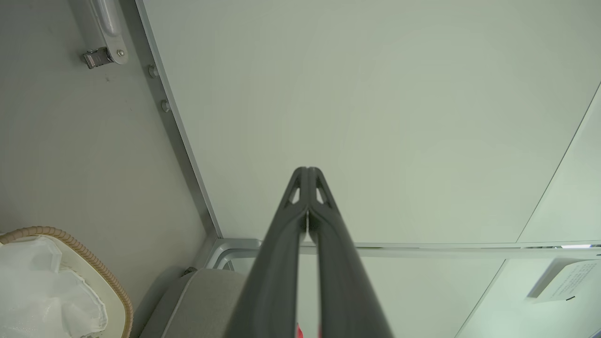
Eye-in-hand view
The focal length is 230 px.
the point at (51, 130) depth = 0.375 meters
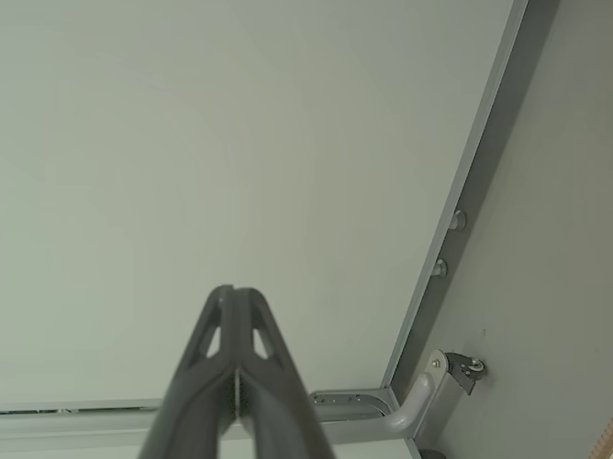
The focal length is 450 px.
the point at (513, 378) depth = 0.683 meters
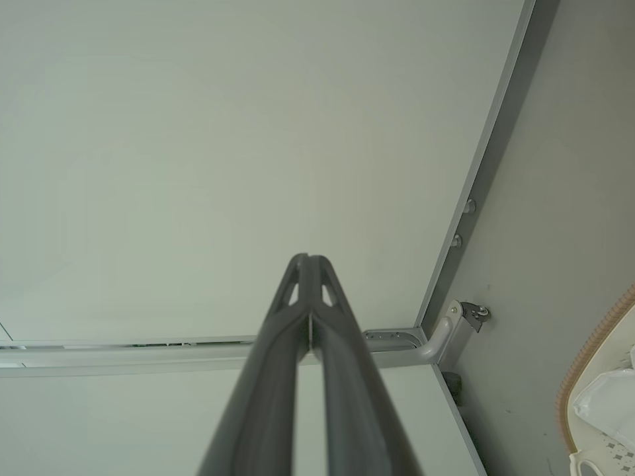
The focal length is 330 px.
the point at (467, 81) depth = 0.557 meters
